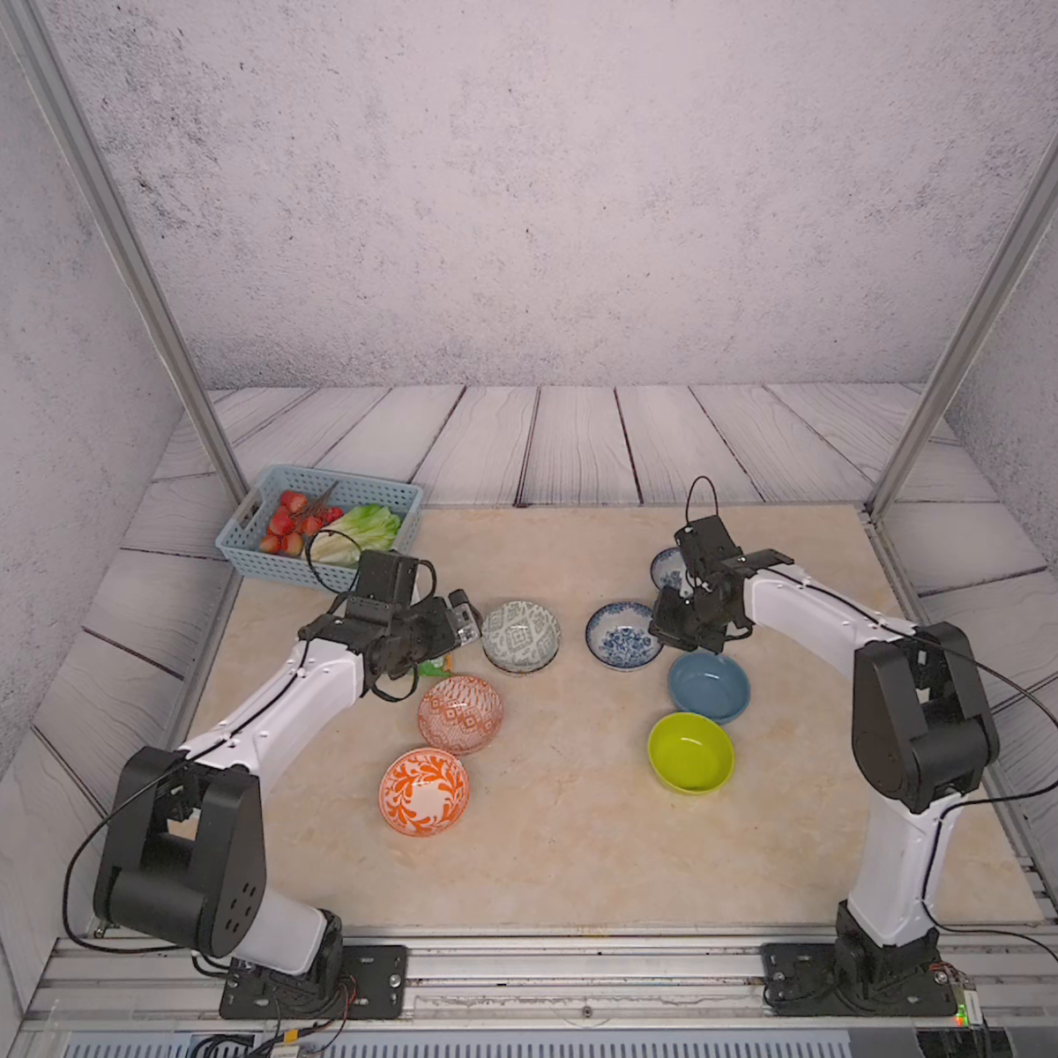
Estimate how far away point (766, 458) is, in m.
1.193
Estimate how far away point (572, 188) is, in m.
0.862
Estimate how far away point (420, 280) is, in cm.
95.2
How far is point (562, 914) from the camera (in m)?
0.800
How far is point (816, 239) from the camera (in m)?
0.906
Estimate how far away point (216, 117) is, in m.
0.798
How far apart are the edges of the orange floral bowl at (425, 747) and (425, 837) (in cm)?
11.0
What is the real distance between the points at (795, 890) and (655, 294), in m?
0.816
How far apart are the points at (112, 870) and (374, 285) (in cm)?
78.9
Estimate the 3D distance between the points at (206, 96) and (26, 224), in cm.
25.2
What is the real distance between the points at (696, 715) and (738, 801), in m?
0.122
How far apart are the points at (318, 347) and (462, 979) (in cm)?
88.4
